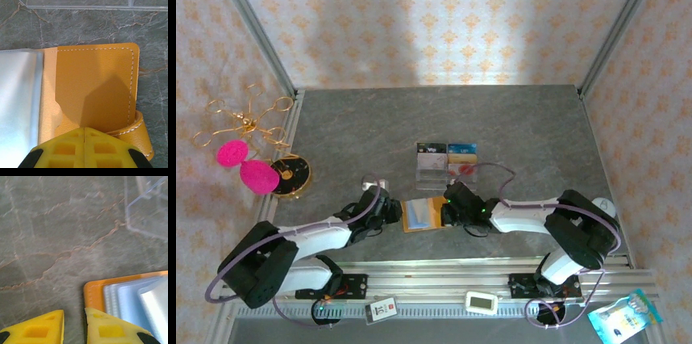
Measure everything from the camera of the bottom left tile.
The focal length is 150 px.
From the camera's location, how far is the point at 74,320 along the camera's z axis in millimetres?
104

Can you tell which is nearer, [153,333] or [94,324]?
[94,324]

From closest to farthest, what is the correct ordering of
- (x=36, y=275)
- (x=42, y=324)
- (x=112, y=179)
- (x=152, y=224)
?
(x=42, y=324) → (x=36, y=275) → (x=112, y=179) → (x=152, y=224)

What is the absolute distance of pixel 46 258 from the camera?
10.0cm

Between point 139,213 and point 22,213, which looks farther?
point 139,213

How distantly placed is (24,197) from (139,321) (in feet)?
0.37

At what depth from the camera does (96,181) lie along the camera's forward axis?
5.12 inches

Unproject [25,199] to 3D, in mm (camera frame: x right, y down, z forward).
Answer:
(-39, -40, 97)

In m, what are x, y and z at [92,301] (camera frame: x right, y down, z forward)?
(0.006, 0.029, 0.109)

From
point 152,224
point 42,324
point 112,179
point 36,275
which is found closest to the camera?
point 42,324

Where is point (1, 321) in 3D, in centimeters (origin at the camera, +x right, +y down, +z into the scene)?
(-4.6, 3.5, 8.2)

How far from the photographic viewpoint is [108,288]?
0.368 ft

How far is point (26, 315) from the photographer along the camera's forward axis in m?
0.09

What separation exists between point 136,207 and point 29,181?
10.1 cm

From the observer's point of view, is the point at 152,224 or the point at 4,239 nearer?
the point at 4,239

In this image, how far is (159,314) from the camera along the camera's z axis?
0.352 ft

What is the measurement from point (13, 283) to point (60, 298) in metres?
0.03

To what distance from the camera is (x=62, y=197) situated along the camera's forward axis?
0.365ft

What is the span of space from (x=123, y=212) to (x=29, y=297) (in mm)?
109

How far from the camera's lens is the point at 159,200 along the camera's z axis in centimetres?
17.1

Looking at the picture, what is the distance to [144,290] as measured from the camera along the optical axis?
10.9 cm

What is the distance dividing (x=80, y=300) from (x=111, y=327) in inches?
1.58
